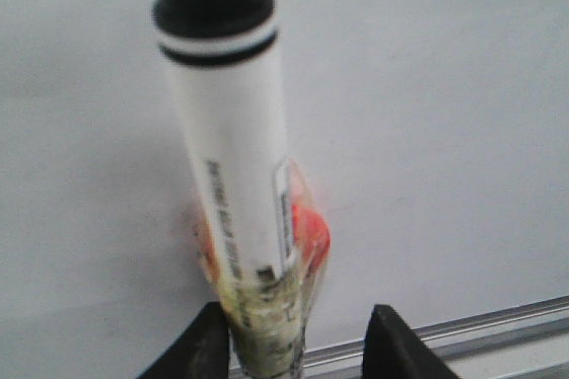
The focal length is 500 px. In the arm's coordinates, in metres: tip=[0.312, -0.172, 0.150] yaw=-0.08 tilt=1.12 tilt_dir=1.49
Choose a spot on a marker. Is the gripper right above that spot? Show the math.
Marker: at (215, 20)
Going straight down, the gripper lands at: (299, 339)
Gap right in the picture ≈ -0.014 m
Gap up in the picture ≈ 0.000 m
Picture right, in the arm's axes = (cos(yaw), sin(yaw)) = (cos(-0.08), sin(-0.08)) = (0.997, -0.080)
Picture up, in the arm's axes = (-sin(yaw), cos(yaw)) = (0.080, 0.997)
Move = gap right × picture right + gap up × picture up = -0.014 × (0.997, -0.080) + 0.000 × (0.080, 0.997) = (-0.014, 0.001) m
Goal = tip + move = (0.312, -0.172) + (-0.014, 0.001) = (0.298, -0.171) m
Length of the move = √((-0.014)² + 0.001²) = 0.014 m
Lined up (within 0.02 m)? 0.014 < 0.02, so yes
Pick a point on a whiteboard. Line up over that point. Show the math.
Whiteboard: at (456, 101)
Going straight down, the gripper lands at: (299, 339)
Gap right in the picture ≈ 0.032 m
Gap up in the picture ≈ 0.037 m
Picture right, in the arm's axes = (cos(yaw), sin(yaw)) = (cos(-0.08), sin(-0.08)) = (0.997, -0.080)
Picture up, in the arm's axes = (-sin(yaw), cos(yaw)) = (0.080, 0.997)
Move = gap right × picture right + gap up × picture up = 0.032 × (0.997, -0.080) + 0.037 × (0.080, 0.997) = (0.035, 0.034) m
Goal = tip + move = (0.312, -0.172) + (0.035, 0.034) = (0.347, -0.138) m
Length of the move = √(0.035² + 0.034²) = 0.049 m
Lined up already (within 0.02 m)? 0.049 ≥ 0.02, so no
